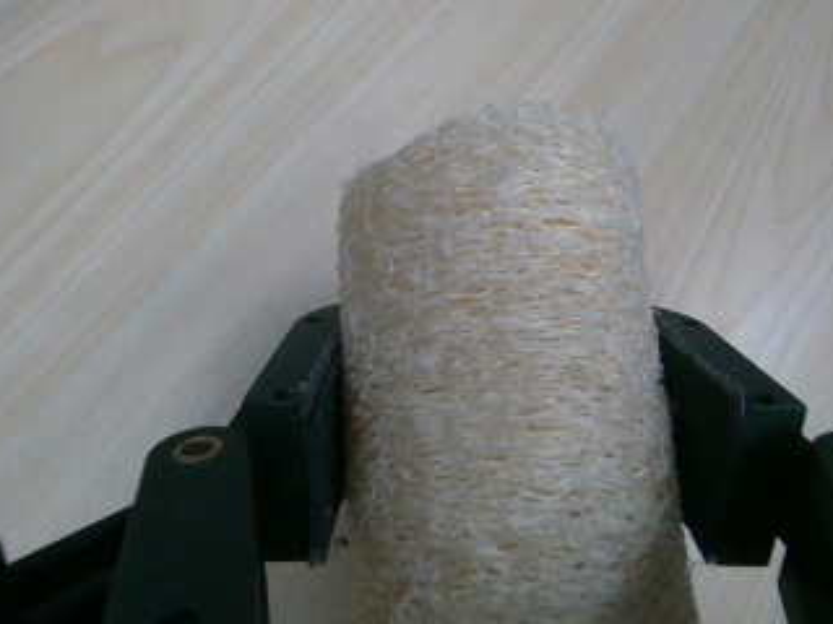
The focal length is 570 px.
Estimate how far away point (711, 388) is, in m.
0.074
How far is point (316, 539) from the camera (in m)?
0.072
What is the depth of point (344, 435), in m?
0.079
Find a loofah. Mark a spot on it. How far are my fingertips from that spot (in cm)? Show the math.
Where the fingertips would meet: at (493, 349), depth ≈ 11.4 cm
Loofah: at (516, 497), depth ≈ 6.3 cm
Forward = object depth - fingertip depth = 6.3 - 11.4 = -5.1 cm
Right of the fingertips ≈ -0.2 cm
Down from the fingertips ≈ 1.3 cm
Distance = sqrt(forward^2 + right^2 + down^2) = sqrt((-5.1)^2 + (-0.2)^2 + 1.3^2) = 5.3 cm
